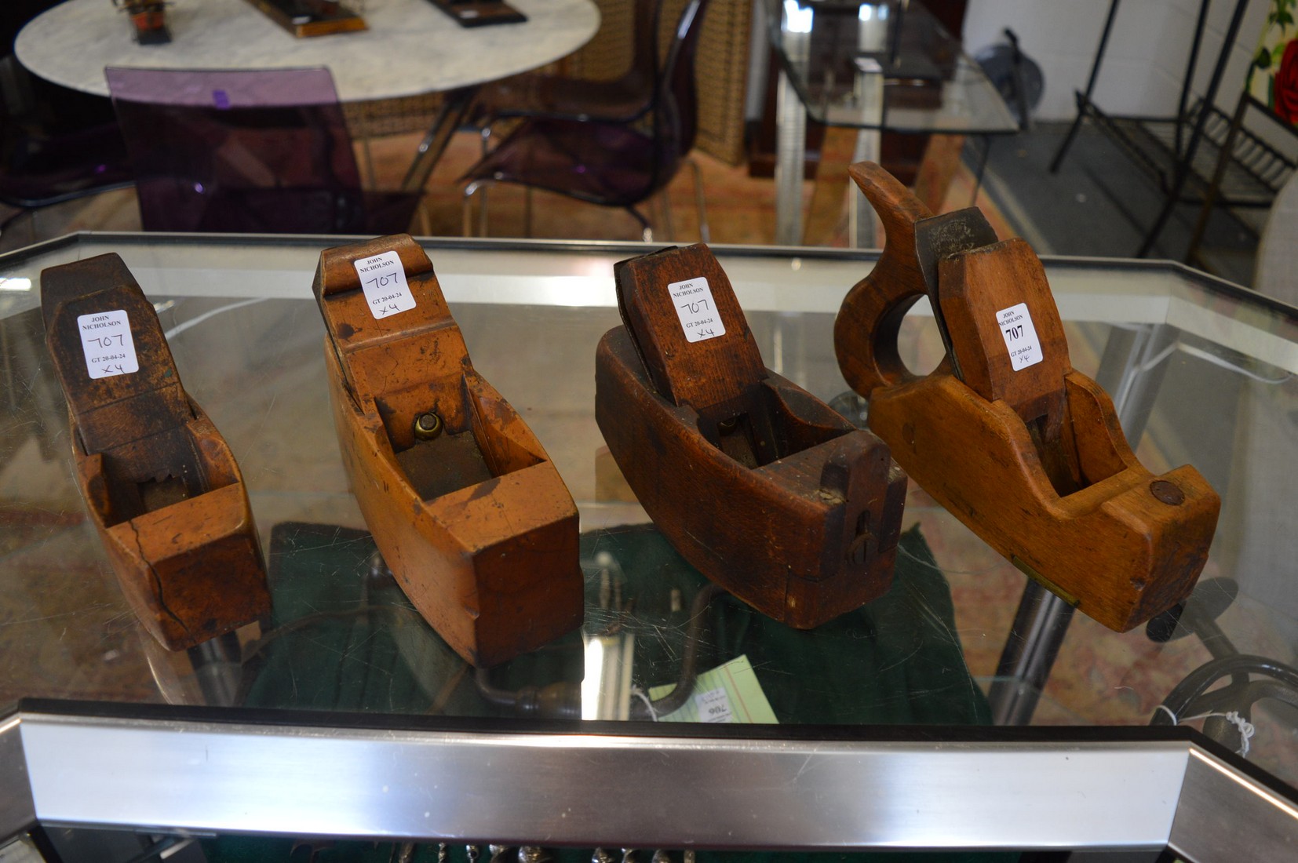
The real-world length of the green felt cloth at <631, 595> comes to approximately 1.3 feet.
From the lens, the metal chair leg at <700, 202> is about 6.2 feet away.
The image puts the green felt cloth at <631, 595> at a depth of 2.4 feet.
